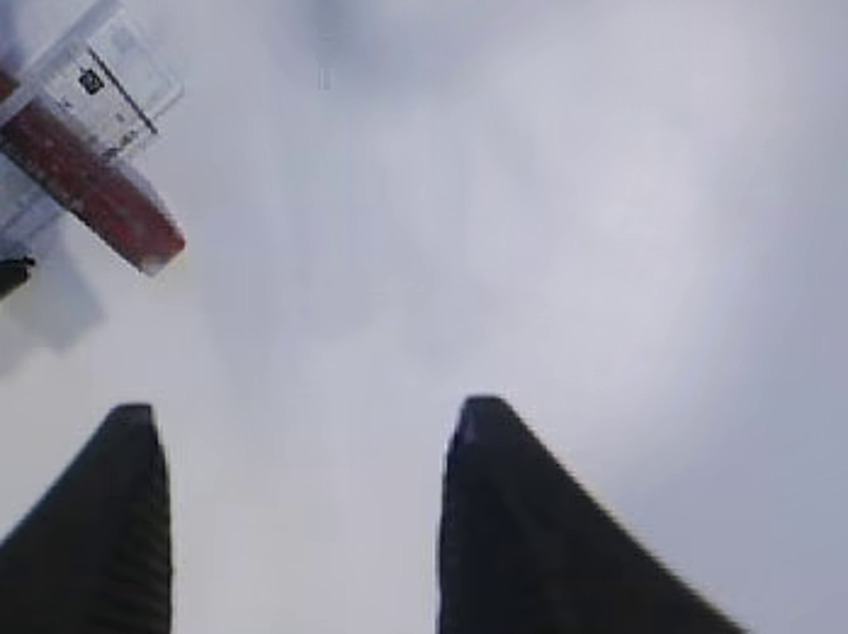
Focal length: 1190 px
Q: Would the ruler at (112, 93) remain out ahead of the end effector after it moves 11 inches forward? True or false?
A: False.
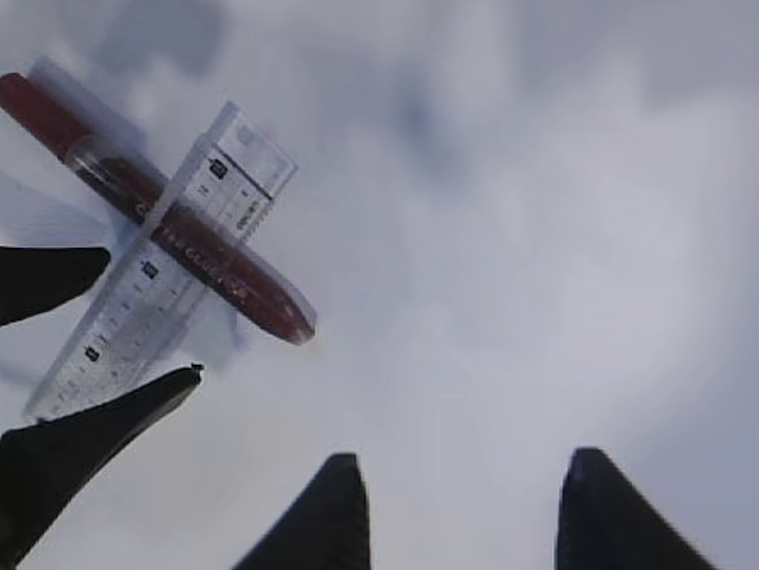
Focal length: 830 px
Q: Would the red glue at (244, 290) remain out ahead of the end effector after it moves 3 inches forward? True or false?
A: True.
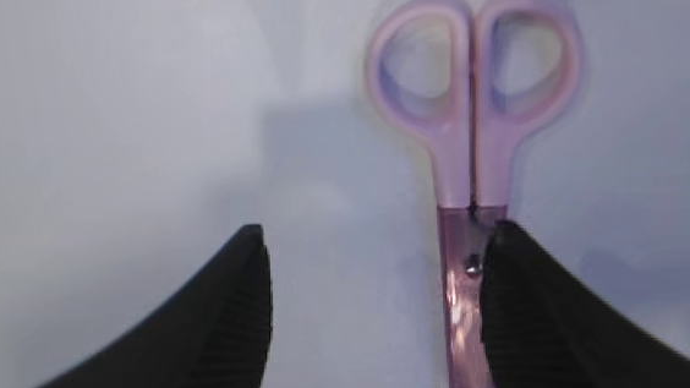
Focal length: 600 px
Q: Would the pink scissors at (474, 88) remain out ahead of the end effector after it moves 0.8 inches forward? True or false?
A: True.
